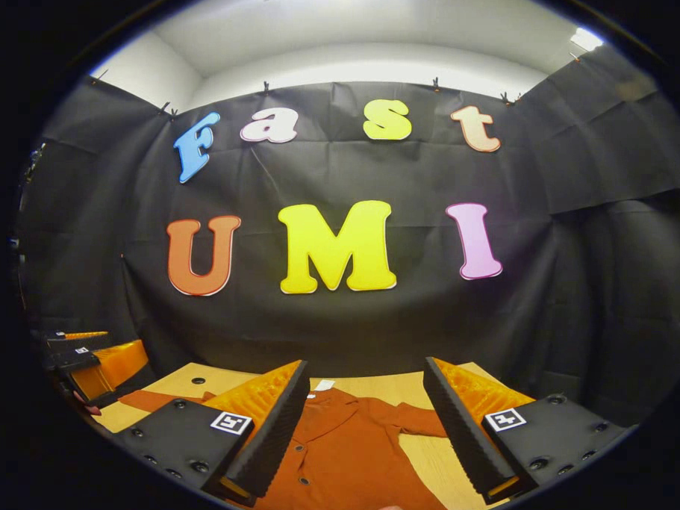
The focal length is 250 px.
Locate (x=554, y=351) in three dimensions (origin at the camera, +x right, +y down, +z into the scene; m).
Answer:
(0.921, 0.485, 0.650)

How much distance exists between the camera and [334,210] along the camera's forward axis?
813 millimetres

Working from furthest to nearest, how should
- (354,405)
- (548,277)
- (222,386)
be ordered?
(548,277) → (222,386) → (354,405)

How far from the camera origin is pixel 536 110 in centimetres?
71.0

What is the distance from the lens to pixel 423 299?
0.747m

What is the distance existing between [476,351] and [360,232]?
2.192 feet

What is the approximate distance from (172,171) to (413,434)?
1.339 metres

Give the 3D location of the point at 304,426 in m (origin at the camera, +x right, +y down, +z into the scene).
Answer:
(-0.099, 0.462, 0.432)

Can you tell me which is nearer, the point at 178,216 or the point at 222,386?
the point at 222,386

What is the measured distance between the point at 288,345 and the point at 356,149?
0.842 meters

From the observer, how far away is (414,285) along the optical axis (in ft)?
2.488

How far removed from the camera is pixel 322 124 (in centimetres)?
86.0

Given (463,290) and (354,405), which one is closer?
(354,405)

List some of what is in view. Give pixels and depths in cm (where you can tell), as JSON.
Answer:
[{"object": "shirt", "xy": [342, 461]}, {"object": "table", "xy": [418, 393], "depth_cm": 58.5}]

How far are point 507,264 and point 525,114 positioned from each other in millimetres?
1004

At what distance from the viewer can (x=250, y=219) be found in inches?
30.78

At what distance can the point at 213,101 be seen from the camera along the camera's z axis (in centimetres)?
89.1

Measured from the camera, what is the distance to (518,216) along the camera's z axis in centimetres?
78.5
